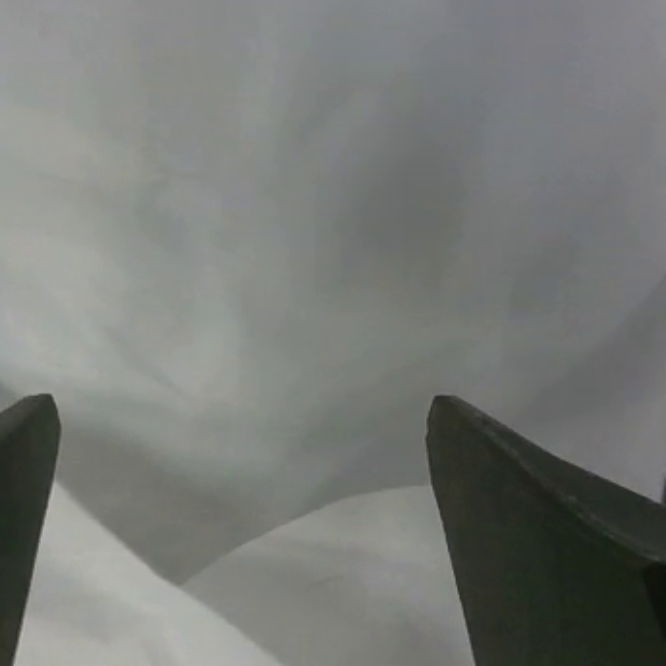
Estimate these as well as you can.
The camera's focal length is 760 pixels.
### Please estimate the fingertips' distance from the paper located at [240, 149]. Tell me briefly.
The gap between the jaw tips and the paper located at [240, 149] is about 105 millimetres.

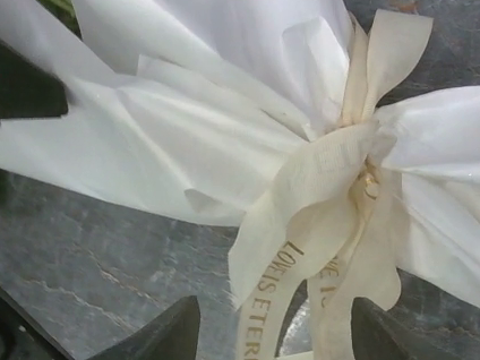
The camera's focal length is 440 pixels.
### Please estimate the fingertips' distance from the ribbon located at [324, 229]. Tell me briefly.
The gap between the jaw tips and the ribbon located at [324, 229] is about 47 millimetres.

